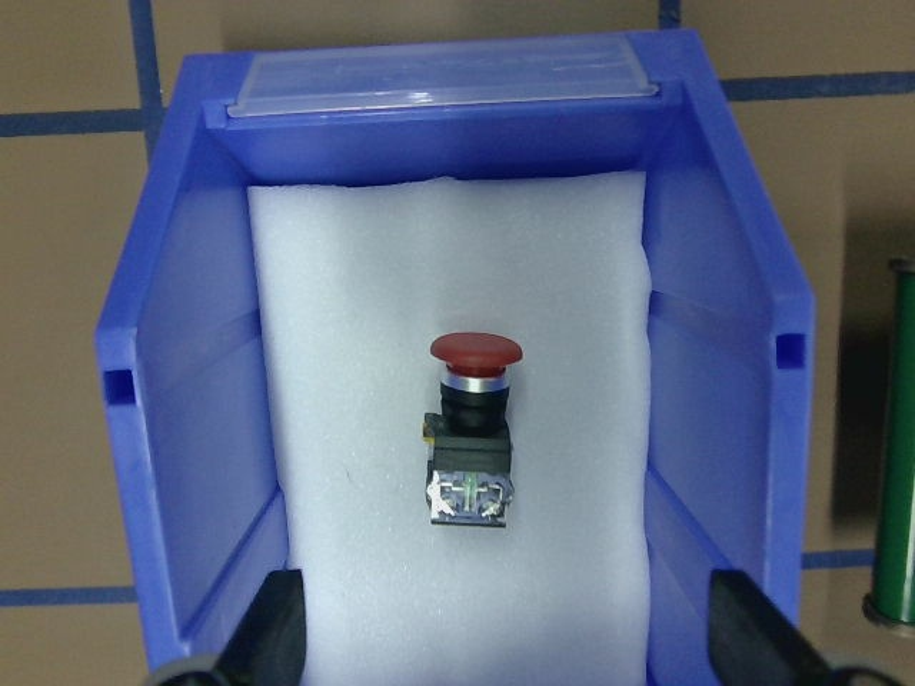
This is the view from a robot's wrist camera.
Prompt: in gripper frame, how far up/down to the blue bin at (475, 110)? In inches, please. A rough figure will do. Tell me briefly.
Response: Go 5 in up.

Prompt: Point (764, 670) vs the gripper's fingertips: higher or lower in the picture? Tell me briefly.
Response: In the picture, point (764, 670) appears lower than the gripper's fingertips.

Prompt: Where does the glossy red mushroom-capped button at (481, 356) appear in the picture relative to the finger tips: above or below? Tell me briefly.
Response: The glossy red mushroom-capped button at (481, 356) appears above the finger tips in the picture.

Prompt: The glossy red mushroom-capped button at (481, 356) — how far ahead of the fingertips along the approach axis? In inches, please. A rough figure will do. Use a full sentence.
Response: Looking down the gripper's axis, the fingertips are behind the glossy red mushroom-capped button at (481, 356) by 4 in.

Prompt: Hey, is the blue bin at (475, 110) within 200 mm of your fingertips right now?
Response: yep

